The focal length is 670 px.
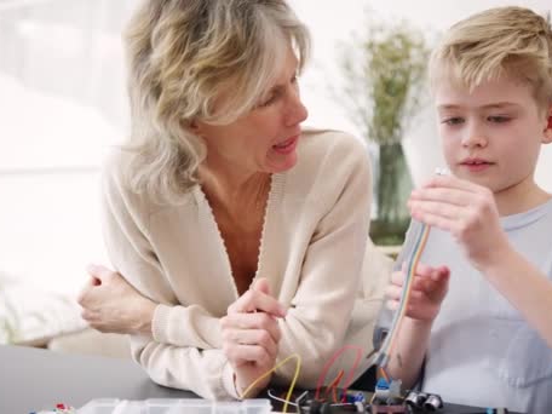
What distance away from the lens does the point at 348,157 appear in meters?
1.19

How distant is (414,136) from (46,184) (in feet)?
6.03

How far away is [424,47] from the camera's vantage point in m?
2.10

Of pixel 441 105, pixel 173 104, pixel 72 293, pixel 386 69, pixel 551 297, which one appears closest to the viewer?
pixel 551 297

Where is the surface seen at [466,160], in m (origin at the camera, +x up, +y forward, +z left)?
(0.06, 0.92, -0.26)

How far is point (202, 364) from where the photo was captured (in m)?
1.03

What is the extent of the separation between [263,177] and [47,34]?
2.19 meters

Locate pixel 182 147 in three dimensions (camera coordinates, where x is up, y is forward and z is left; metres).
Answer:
(0.10, 1.18, 0.16)

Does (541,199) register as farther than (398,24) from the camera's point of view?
No

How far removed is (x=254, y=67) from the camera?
42.5 inches

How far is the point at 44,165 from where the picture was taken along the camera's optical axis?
3.18 metres

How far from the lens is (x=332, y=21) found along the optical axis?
2.40 meters

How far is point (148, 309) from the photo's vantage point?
114 cm

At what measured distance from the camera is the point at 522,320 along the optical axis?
0.92 meters

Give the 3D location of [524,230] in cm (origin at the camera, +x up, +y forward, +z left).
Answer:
(-3, 94, -35)

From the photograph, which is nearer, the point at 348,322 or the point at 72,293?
the point at 348,322

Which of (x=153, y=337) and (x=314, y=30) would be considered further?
(x=314, y=30)

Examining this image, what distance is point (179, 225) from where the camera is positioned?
3.89 ft

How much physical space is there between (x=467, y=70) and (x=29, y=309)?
219 centimetres

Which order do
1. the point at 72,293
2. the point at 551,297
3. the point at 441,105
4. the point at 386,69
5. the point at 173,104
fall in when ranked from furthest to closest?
the point at 72,293 → the point at 386,69 → the point at 173,104 → the point at 441,105 → the point at 551,297

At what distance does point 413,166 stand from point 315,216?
116cm

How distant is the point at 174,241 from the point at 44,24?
2256 millimetres

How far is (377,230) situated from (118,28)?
5.16 feet
